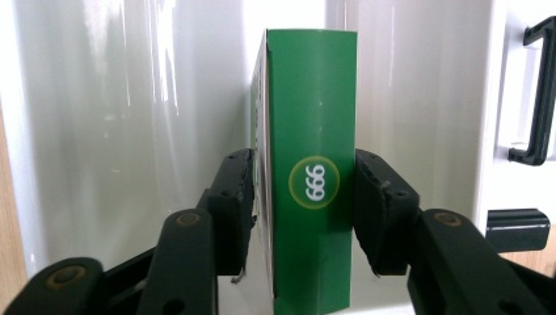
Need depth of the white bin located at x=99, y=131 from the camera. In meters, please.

0.208 meters

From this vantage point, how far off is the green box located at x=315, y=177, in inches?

3.3 inches

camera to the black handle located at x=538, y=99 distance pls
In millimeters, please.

201 millimeters

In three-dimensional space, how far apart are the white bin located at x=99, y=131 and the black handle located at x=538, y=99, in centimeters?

31.6 centimeters

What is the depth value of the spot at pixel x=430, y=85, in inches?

8.9 inches

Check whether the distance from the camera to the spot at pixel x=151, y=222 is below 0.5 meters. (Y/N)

Y

